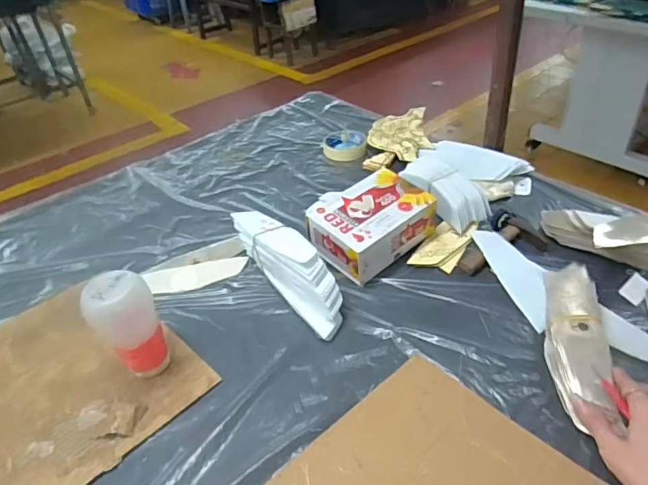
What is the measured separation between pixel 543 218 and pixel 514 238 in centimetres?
5.8

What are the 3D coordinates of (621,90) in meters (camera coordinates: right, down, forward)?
(1.196, -0.613, 1.911)

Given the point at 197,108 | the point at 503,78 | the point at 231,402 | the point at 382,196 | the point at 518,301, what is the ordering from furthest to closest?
the point at 197,108
the point at 503,78
the point at 382,196
the point at 518,301
the point at 231,402

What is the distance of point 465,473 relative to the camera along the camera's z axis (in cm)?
45.2

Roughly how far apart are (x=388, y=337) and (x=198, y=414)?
228mm

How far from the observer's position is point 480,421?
1.608 feet

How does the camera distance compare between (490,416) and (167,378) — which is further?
(167,378)

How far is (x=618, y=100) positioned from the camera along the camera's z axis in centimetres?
194.2

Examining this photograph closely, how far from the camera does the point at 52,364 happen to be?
0.605m

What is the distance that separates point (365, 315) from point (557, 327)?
8.84 inches

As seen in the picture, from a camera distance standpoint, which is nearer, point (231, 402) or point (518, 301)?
point (231, 402)

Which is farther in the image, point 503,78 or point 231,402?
point 503,78

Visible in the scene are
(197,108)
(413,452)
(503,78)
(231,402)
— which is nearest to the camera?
(413,452)

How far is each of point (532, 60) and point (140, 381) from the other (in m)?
2.592

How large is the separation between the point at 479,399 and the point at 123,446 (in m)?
0.365

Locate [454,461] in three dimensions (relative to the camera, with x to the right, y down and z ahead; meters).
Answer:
(0.124, 0.209, 0.463)

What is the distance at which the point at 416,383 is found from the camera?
53.6 centimetres

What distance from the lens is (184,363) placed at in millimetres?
588

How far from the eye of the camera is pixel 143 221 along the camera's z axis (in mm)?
829

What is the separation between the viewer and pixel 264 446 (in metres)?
0.502

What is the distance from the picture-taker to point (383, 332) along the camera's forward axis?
59.7 cm

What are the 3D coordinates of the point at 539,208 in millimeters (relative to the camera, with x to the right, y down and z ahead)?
(346, -55, 771)

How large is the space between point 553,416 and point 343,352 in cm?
23.5
